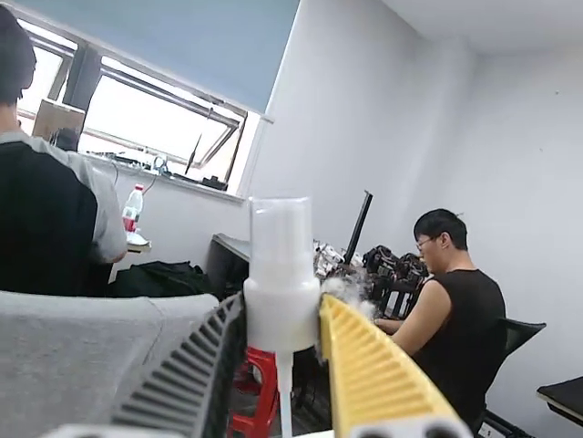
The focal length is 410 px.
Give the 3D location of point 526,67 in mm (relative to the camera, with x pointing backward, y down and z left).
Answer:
(-2671, -981, -1525)

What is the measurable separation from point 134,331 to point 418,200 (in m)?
2.909

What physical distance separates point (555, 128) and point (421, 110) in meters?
0.926

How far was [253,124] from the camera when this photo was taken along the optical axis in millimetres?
2868

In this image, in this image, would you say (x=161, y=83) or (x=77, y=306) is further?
(x=161, y=83)

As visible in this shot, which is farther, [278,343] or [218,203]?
[218,203]

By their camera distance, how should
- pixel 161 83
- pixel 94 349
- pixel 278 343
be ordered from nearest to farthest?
pixel 278 343, pixel 94 349, pixel 161 83

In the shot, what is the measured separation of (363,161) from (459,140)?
715 millimetres

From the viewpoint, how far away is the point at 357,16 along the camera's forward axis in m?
2.894

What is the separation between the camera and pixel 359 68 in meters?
3.012

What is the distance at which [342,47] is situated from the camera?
2.895m

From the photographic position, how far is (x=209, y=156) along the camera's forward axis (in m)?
2.887

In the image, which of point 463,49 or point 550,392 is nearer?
point 550,392

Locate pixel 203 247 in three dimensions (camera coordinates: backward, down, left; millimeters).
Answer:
(-2923, 199, 620)

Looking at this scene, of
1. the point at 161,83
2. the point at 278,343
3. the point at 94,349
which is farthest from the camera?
the point at 161,83

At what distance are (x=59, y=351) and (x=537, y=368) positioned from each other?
248.4 centimetres

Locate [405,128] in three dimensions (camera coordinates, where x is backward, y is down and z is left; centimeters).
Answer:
(-321.6, -71.4, -89.9)

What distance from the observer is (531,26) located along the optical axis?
97.94 inches

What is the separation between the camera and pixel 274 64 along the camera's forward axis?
259.7 centimetres

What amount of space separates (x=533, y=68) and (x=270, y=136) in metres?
1.746

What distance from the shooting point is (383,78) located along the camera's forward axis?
10.298 feet

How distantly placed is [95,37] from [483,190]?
2.464 meters

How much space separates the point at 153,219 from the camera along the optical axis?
268.6cm
